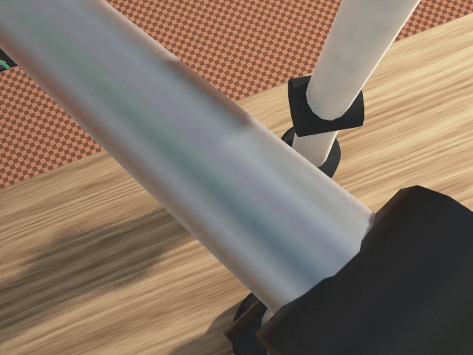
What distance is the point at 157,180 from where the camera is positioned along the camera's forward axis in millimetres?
390

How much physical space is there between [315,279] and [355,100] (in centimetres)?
36.2

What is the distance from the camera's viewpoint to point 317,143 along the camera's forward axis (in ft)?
2.416

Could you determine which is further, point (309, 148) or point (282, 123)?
point (282, 123)

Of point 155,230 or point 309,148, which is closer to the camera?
point 309,148

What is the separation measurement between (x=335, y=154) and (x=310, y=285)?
517 millimetres

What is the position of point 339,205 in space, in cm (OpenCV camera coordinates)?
(5.0, 1.4, 34.5)

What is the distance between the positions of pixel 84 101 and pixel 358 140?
1.679ft

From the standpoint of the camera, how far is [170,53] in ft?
1.422

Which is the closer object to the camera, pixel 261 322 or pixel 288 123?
pixel 261 322

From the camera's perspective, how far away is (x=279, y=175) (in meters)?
0.356

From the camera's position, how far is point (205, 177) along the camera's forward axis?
367 mm

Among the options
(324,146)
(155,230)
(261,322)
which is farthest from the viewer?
(155,230)

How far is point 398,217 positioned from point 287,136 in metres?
0.516

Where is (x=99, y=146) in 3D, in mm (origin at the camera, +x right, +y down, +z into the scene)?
(-362, -83, 1868)

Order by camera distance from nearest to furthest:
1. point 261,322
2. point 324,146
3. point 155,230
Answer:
point 261,322, point 324,146, point 155,230

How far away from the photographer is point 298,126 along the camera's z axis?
2.206 ft

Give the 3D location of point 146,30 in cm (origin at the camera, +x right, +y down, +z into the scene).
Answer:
(-24.9, -40.7, 196.0)

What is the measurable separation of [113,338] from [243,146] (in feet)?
1.655

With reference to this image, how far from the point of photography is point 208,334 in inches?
31.90

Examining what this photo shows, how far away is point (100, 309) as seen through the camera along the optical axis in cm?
81.8

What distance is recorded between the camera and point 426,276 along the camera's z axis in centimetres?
30.1

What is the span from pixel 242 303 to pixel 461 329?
0.507 m
